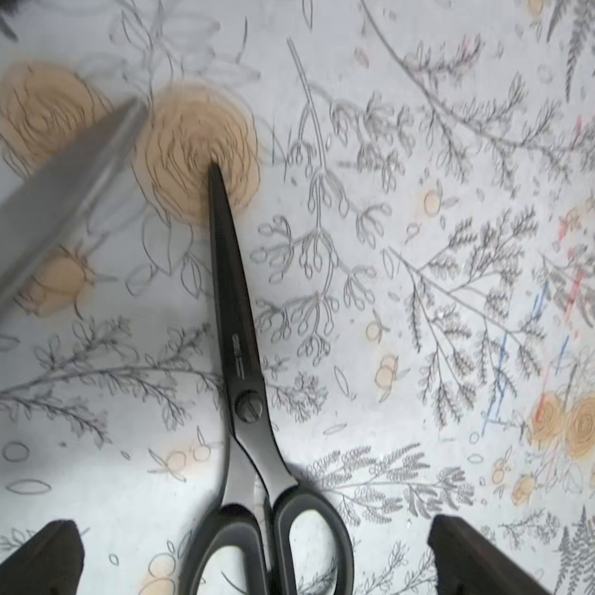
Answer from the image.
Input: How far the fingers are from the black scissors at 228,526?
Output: Approximately 4.1 centimeters.
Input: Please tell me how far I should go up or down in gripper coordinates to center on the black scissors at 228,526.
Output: Down 3.1 centimeters.
